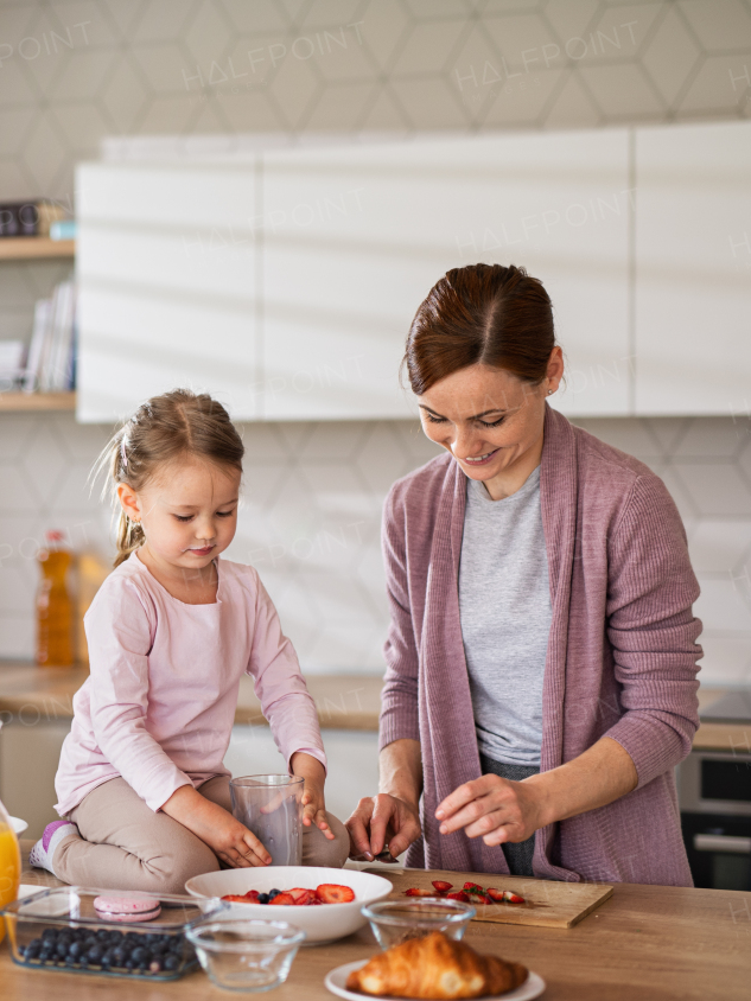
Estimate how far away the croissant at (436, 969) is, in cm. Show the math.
Endpoints: (349, 975), (527, 975)
Actual span ≈ 14.8 cm
Span in pixels = 527 - 349 = 178 px
Focal length ≈ 1380 px
Distance = focal length × actual span / span in pixels = 1380 × 14.8 / 178 = 114.7 cm
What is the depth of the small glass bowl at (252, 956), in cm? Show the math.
Endpoints: (186, 935), (305, 935)
Actual span ≈ 10.2 cm
Span in pixels = 305 - 186 = 119 px
Distance = focal length × actual span / span in pixels = 1380 × 10.2 / 119 = 118.3 cm
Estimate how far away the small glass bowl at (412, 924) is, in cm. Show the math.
Endpoints: (371, 927), (475, 912)
Actual span ≈ 9.5 cm
Span in pixels = √((475 - 371)² + (927 - 912)²) = 105 px
Distance = focal length × actual span / span in pixels = 1380 × 9.5 / 105 = 124.9 cm
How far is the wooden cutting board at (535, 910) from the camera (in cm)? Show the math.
Endpoints: (361, 869), (611, 892)
Actual span ≈ 26.9 cm
Span in pixels = √((611 - 361)² + (892 - 869)²) = 251 px
Distance = focal length × actual span / span in pixels = 1380 × 26.9 / 251 = 147.9 cm
